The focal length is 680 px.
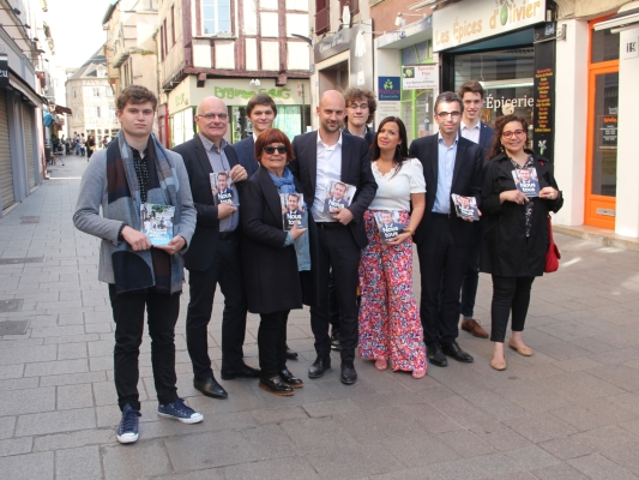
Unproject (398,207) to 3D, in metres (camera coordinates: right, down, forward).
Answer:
(0.55, -0.23, 4.73)

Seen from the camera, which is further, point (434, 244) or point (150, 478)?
point (434, 244)

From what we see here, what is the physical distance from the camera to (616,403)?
4198 millimetres

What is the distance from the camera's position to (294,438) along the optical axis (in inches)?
149

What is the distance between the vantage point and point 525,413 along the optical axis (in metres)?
4.09

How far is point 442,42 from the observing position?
44.9 feet

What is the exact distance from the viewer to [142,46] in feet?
137

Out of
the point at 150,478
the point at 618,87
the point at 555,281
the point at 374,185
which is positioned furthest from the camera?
the point at 618,87

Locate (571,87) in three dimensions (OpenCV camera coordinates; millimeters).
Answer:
(3748, -2276, 10108)

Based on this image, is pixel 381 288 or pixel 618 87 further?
pixel 618 87

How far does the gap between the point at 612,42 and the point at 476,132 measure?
5.02m

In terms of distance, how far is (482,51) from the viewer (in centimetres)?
1357

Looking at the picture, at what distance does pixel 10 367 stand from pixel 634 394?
4.33m

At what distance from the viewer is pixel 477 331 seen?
572 centimetres

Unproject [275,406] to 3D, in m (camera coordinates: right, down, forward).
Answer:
(-0.28, 1.05, 4.26)

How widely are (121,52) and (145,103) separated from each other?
149 feet

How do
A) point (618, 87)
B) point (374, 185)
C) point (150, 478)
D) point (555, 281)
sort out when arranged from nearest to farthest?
point (150, 478), point (374, 185), point (555, 281), point (618, 87)

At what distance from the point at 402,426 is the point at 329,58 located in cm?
1711

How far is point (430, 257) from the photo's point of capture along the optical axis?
196 inches

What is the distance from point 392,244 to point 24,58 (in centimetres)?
2054

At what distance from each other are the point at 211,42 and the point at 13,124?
11485 mm

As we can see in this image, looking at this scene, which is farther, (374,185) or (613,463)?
(374,185)

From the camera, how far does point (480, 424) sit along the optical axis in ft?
12.9
